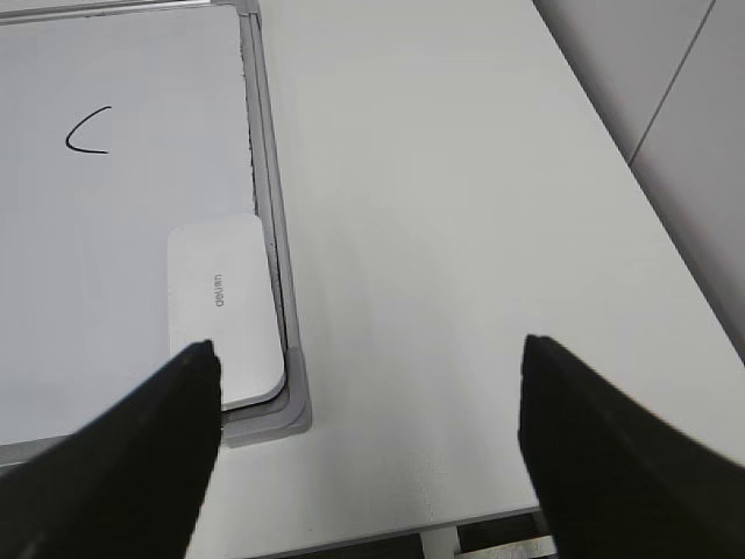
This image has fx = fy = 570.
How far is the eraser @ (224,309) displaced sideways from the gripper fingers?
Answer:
left by 3.4 inches
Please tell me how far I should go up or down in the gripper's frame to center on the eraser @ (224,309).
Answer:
down by 4.1 inches
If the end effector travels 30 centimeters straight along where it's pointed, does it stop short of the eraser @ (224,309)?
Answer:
no
